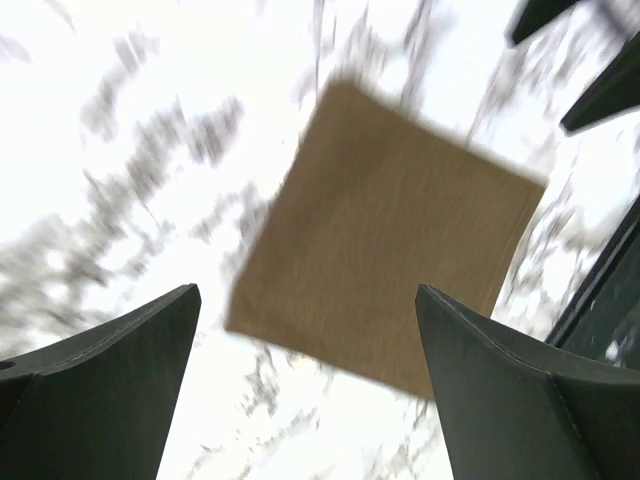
the surface at (x=505, y=313)–the surface at (x=541, y=234) distance (millimetres):
92
closer: the surface at (x=441, y=355) or the surface at (x=358, y=357):
surface at (x=441, y=355)
depth to the surface at (x=95, y=348) (millimetres):
87
line length the surface at (x=358, y=357) to the surface at (x=441, y=355) (millimetres):
243
Distance (the surface at (x=614, y=125), the surface at (x=95, y=348)) (millimetres):
533
the surface at (x=541, y=234) range from camera (millimetres):
405
the surface at (x=505, y=313) distance from lens (millimetres):
392
depth to the surface at (x=488, y=271) (millimetres):
386
